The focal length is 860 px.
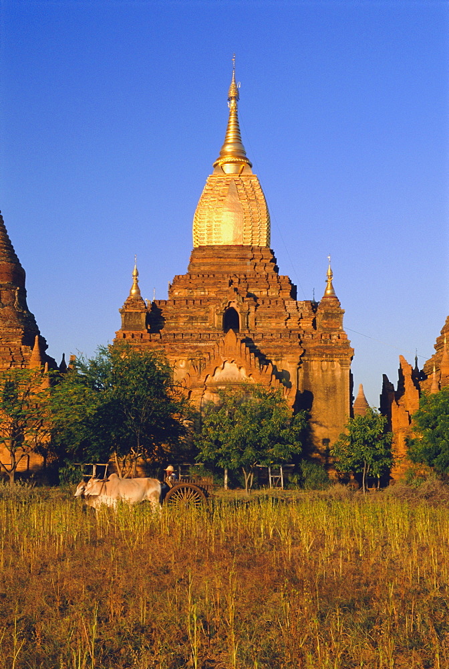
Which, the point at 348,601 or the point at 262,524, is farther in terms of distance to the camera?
the point at 262,524

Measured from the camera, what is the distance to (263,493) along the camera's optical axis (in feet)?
88.6

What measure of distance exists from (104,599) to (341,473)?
79.6 ft

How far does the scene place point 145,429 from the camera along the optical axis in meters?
30.1

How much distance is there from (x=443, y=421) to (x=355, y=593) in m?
18.8

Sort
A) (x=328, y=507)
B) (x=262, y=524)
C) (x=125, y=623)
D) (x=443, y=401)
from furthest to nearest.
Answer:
(x=443, y=401)
(x=328, y=507)
(x=262, y=524)
(x=125, y=623)

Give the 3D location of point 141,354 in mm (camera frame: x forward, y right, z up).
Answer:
(33125, -3192, -756)

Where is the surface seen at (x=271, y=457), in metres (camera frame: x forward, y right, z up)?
(30.45, 1.66, -4.35)

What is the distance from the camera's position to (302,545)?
15.9 m

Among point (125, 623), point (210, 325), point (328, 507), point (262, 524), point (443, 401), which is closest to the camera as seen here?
point (125, 623)

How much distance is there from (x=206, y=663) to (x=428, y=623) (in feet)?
10.2

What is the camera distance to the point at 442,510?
20.9 metres

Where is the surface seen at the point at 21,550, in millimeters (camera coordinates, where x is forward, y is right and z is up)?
(15242, -3581, -3817)

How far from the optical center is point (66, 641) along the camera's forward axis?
10703 mm

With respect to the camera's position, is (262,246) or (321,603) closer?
(321,603)

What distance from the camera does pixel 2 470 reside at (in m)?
34.0

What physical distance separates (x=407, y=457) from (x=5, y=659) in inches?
944

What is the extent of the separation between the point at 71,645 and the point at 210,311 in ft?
100

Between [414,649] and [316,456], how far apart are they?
25.9 meters

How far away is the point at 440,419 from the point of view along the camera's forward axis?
30.8 m

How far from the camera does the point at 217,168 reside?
160 ft

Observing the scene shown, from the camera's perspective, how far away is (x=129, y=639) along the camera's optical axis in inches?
431

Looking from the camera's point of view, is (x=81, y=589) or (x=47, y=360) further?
(x=47, y=360)
